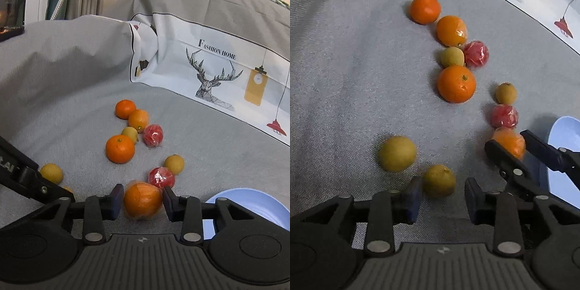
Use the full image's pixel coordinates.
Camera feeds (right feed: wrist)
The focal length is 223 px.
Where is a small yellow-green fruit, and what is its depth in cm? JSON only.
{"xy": [439, 180], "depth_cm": 16.0}
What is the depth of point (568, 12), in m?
0.496
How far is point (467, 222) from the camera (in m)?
0.189
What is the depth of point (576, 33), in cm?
52.1
